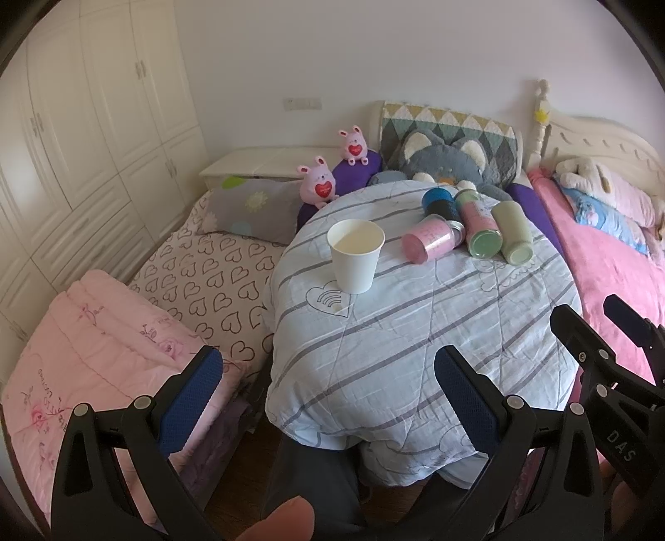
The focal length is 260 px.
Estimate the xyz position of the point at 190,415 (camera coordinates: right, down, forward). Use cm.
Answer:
(-5.2, 5.3, 7.6)

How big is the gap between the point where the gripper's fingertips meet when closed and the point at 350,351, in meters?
0.19

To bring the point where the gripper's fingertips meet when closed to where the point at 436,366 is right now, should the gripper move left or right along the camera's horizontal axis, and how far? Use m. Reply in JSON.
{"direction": "right", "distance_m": 0.052}

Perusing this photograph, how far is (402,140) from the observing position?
1026 millimetres

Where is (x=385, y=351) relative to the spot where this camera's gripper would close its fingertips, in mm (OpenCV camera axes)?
(71, 61, 169)

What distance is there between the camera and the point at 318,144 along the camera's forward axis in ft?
4.76

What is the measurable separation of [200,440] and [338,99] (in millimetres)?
1601

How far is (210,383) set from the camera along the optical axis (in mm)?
95

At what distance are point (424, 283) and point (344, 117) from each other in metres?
1.27

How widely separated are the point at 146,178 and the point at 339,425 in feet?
6.07

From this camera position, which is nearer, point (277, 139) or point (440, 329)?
point (440, 329)

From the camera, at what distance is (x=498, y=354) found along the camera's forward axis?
270mm

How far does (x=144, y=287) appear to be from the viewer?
1038mm

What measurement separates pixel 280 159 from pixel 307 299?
1271 mm

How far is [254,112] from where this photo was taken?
55.68 inches

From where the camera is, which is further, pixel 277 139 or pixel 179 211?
pixel 179 211

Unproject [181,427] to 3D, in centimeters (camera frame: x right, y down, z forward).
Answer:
(-5.2, 5.5, 6.8)

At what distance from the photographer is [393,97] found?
3.491ft

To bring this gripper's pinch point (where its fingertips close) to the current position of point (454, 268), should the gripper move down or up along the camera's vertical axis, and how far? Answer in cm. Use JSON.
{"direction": "up", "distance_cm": 4.4}

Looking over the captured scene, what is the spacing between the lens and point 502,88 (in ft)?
2.50

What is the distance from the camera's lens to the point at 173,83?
3.944 ft

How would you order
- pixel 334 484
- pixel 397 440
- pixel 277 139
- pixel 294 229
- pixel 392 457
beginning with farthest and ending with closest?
pixel 277 139, pixel 294 229, pixel 334 484, pixel 392 457, pixel 397 440

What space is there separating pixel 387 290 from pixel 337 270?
0.08 metres

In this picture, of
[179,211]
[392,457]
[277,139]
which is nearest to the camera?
[392,457]

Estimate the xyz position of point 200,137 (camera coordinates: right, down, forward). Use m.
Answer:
(-1.012, -1.084, 1.659)

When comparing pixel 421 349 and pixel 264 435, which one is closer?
pixel 421 349

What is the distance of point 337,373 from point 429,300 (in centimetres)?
16.6
